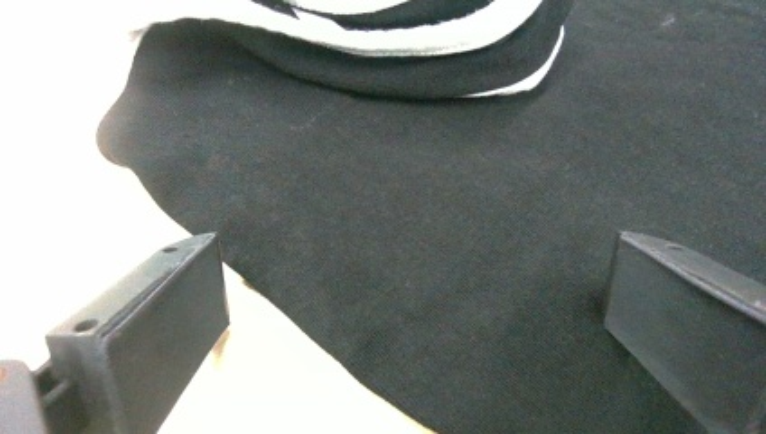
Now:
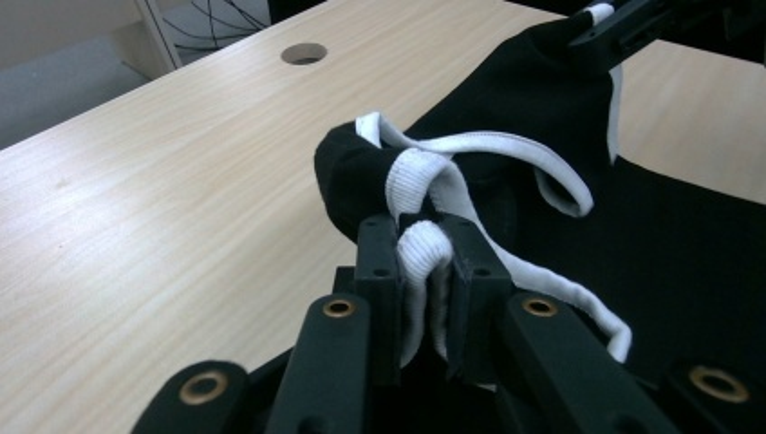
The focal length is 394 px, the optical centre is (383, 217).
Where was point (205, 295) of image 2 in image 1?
out of view
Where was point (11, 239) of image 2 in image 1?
out of view
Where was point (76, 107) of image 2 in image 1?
out of view
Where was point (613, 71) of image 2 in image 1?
moved
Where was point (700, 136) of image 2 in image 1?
out of view
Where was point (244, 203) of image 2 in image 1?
out of view
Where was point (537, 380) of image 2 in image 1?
on the gripper
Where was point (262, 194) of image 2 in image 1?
out of view
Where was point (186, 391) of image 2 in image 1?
on the gripper
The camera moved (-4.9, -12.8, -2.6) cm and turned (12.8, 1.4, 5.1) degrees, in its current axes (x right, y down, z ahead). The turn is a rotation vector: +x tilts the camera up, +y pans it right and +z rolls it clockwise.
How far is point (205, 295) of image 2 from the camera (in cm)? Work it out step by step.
Match in image 1: out of view, so can't triangulate
Depth by eye ≈ 23.2 cm
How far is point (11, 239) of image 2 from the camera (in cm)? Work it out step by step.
Match in image 1: out of view, so can't triangulate
Depth by eye ≈ 26.3 cm
